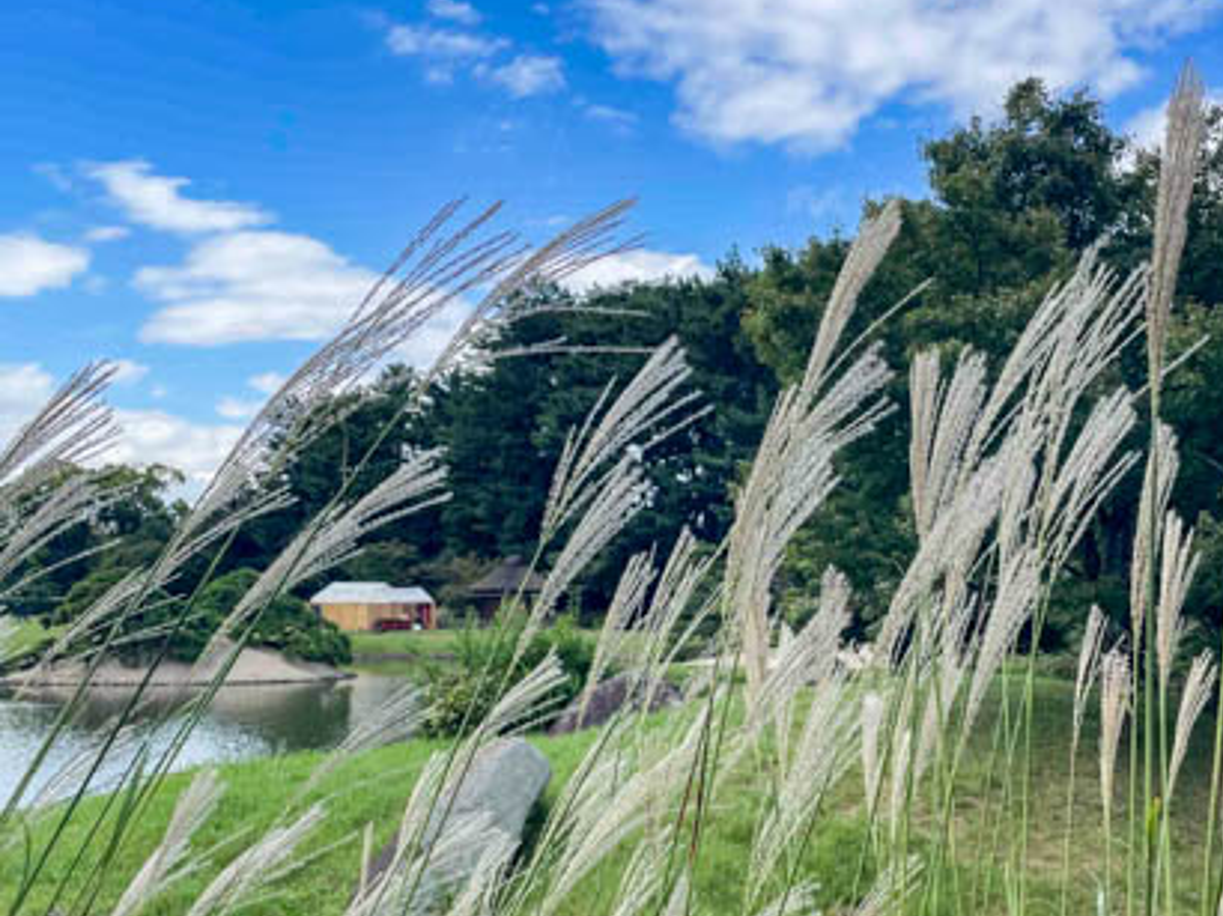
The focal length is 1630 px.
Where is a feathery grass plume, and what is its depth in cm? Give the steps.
Position in the image: (791, 490)
Endpoints: (747, 678), (869, 350)
Size in the image = sqrt((869 - 747)**2 + (678 - 350)**2) = 350 px
Physical size ~ 30.1 cm
Depth = focal length * physical size / size in the image = 1630 * 30.1 / 350 = 140.2 cm
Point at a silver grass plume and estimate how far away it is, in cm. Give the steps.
Position in the image: (1173, 213)
Endpoints: (1155, 398), (1191, 67)
Size in the image = sqrt((1191 - 1155)**2 + (398 - 67)**2) = 333 px
Physical size ~ 25.6 cm
Depth = focal length * physical size / size in the image = 1630 * 25.6 / 333 = 125.3 cm
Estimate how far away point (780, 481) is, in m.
1.390
